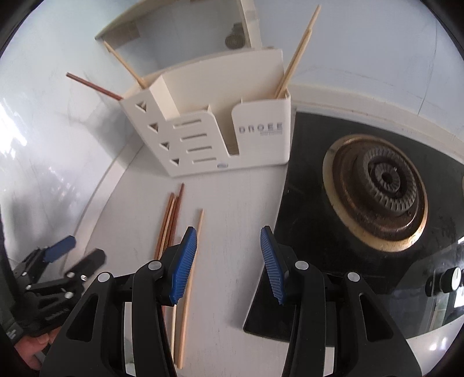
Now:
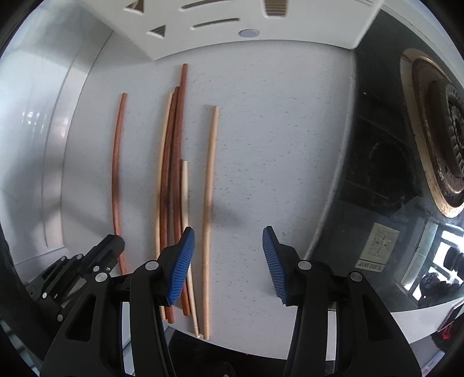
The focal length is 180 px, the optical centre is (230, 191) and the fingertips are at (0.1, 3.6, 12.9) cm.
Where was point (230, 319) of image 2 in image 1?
[201, 350]
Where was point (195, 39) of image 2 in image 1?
[191, 169]
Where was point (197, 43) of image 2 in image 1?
[192, 171]
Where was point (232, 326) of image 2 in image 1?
[201, 357]
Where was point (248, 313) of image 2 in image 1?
[215, 343]
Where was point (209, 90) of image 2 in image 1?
[198, 199]
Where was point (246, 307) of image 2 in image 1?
[213, 337]
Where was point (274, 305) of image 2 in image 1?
[236, 337]
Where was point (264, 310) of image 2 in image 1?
[228, 341]
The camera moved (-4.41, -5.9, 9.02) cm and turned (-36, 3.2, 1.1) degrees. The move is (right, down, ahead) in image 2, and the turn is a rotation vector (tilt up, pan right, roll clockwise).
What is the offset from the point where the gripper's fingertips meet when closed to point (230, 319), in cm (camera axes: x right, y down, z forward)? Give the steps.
In image 1: (201, 350)
Lens distortion: too large to triangulate
Estimated depth ≈ 14.4 cm
Right of the camera ≈ 0.0 cm
Down from the camera ≈ 12.6 cm
Offset = (right, down, depth) − fingertips = (0.0, 12.6, 14.4) − (0.1, 3.6, 12.9) = (-0.1, 9.0, 1.5) cm
Would the fingertips close on that exact spot? no
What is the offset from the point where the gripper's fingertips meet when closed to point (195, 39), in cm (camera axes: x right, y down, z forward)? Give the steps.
In image 1: (191, 169)
Lens distortion: too large to triangulate
Estimated depth ≈ 11.3 cm
Right of the camera ≈ -3.1 cm
Down from the camera ≈ -13.4 cm
Offset = (right, down, depth) − fingertips = (-3.1, -13.4, 11.3) − (0.1, 3.6, 12.9) = (-3.2, -17.0, -1.6) cm
Would the fingertips close on that exact spot? no
